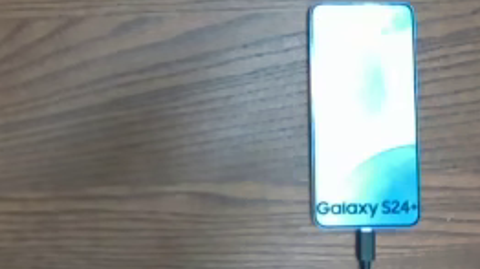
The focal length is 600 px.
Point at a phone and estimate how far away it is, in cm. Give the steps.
Location: (361, 116)
Edge pixels: (361, 2), (366, 227)
Size in the image = √((366 - 361)² + (227 - 2)²) = 225 px
True size ≈ 15.6 cm
Distance = focal length × true size / size in the image = 600 × 15.6 / 225 = 41.6 cm
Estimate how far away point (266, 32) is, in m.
0.427
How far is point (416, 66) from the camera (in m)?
0.427
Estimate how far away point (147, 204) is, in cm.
41.2
